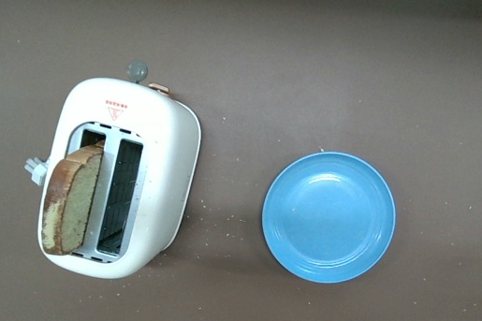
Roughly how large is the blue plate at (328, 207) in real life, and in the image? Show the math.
Physical size ≈ 19.7 cm
Edges: (282, 264), (376, 170)
Size in pixels = sqrt((376 - 282)^2 + (264 - 170)^2) = 133 px
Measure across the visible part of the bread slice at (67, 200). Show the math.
Physical size ≈ 10.6 cm
Edges: (56, 254), (79, 149)
Size in pixels = sqrt((79 - 56)^2 + (254 - 149)^2) = 107 px
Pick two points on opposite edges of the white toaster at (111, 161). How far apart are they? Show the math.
Physical size ≈ 21.8 cm
Edges: (81, 273), (133, 82)
Size in pixels = sqrt((133 - 81)^2 + (273 - 82)^2) = 198 px
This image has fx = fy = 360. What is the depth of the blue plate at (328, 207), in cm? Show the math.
Distance = focal length * physical size / size in pixels = 360 * 19.7 / 133 = 53.3 cm
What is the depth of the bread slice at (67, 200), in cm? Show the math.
Distance = focal length * physical size / size in pixels = 360 * 10.6 / 107 = 35.7 cm
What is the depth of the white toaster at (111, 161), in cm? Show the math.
Distance = focal length * physical size / size in pixels = 360 * 21.8 / 198 = 39.6 cm
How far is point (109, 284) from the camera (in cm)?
56.9
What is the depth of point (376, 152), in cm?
55.5
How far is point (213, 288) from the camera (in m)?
0.573
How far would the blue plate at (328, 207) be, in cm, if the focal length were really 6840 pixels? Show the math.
Distance = focal length * physical size / size in pixels = 6840 * 19.7 / 133 = 1013.1 cm
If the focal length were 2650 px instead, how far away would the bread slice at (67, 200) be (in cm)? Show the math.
Distance = focal length * physical size / size in pixels = 2650 * 10.6 / 107 = 262.5 cm
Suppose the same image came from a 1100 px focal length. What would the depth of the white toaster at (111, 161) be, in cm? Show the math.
Distance = focal length * physical size / size in pixels = 1100 * 21.8 / 198 = 121.1 cm
